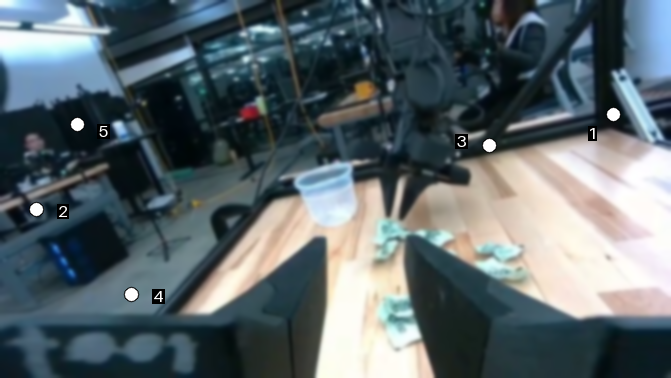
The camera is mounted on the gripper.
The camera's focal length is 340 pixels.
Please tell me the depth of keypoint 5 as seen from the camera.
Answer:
11.1 ft
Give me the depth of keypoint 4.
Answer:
7.9 ft
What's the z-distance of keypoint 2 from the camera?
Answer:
9.4 ft
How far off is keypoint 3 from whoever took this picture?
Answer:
2.3 ft
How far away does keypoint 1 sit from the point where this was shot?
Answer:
2.1 ft
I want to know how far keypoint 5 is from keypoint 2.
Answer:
3.2 ft
